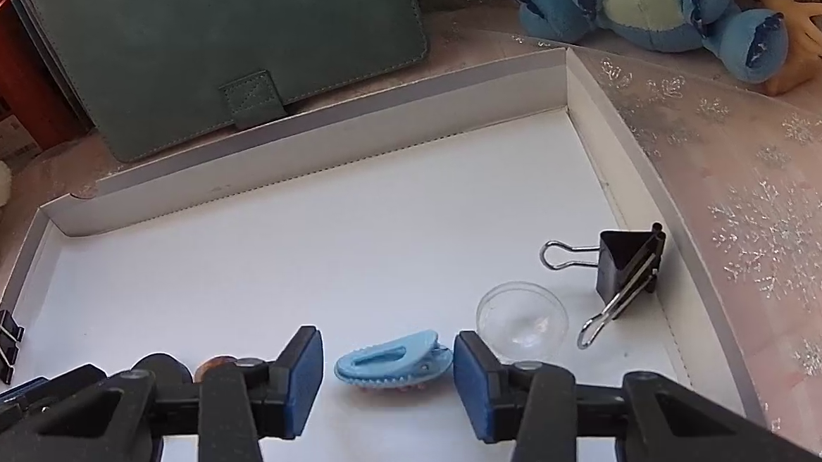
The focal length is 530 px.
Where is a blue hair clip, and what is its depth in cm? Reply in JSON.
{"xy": [394, 367], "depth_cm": 16.6}
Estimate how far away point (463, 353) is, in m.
0.120
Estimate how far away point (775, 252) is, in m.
0.163
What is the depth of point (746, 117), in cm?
20.6
